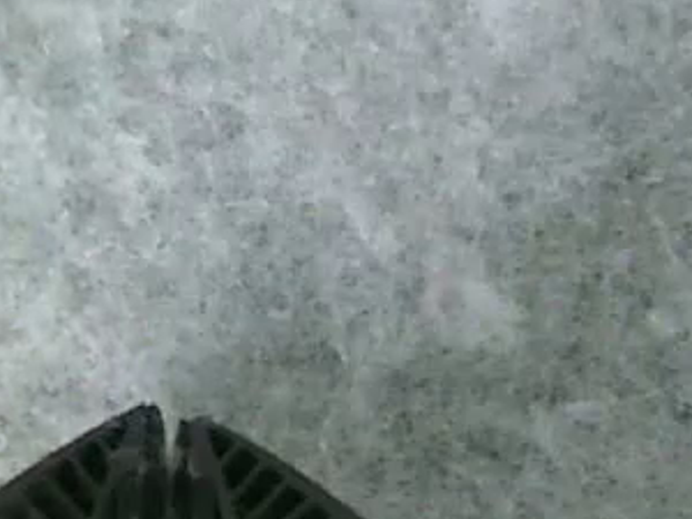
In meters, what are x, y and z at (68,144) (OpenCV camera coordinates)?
(-0.037, -0.015, 0.137)

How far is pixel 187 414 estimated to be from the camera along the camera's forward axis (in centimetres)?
13.6

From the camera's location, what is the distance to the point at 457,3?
0.464ft

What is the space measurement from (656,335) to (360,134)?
0.151 ft

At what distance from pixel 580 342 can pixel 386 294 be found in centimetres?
2.6

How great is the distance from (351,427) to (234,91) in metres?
0.047

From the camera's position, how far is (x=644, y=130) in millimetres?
143

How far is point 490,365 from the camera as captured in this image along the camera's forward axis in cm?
14.0

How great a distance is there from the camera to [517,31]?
0.142 meters

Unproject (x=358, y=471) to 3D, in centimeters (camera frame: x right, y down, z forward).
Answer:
(0.2, 2.8, 13.8)

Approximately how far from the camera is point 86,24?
137 mm

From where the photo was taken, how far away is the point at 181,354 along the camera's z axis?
13.7cm

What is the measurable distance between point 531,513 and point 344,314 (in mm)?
35

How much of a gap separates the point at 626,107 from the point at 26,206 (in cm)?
8.0

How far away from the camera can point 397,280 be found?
0.457 feet

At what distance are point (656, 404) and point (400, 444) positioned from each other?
0.033 meters

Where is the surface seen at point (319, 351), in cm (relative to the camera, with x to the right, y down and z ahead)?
(-0.3, 1.2, 13.8)

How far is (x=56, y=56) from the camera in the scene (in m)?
0.138
